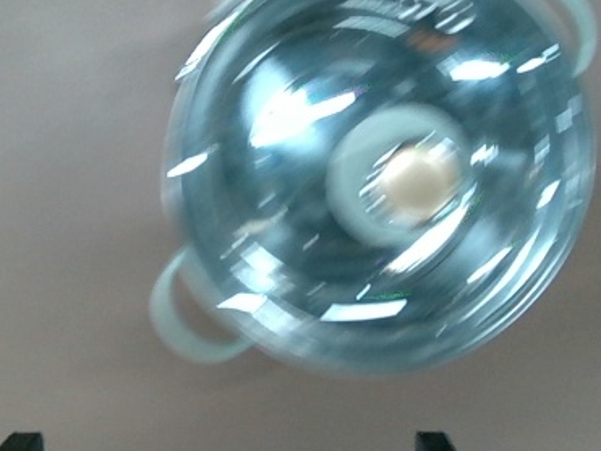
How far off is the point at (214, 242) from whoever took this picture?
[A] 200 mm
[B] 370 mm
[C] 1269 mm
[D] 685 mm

[B]

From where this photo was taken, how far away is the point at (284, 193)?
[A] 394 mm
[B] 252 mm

[A]

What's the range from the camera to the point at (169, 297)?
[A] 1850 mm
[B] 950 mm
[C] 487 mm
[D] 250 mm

[C]

